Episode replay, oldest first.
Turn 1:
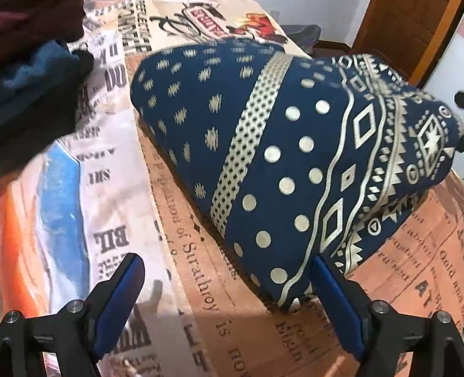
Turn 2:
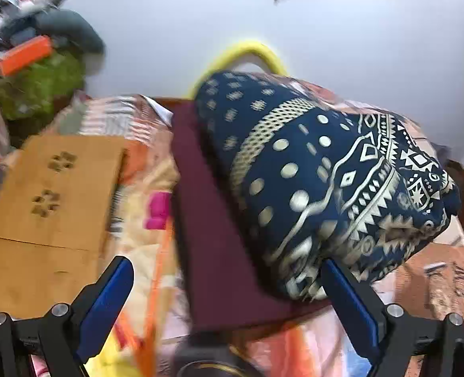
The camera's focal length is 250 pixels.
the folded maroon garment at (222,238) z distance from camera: 153 millimetres
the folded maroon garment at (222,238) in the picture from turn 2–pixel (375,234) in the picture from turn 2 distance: 95 millimetres
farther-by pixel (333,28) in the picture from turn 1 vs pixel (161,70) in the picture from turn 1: 1432 millimetres
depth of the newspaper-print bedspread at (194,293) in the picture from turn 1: 134 millimetres
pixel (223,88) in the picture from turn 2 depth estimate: 212 millimetres
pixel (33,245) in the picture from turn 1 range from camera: 150 millimetres
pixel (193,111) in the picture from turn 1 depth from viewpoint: 149 millimetres
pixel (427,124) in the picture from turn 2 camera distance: 1332 millimetres
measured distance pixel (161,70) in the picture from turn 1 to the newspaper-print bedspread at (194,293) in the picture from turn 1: 167 millimetres
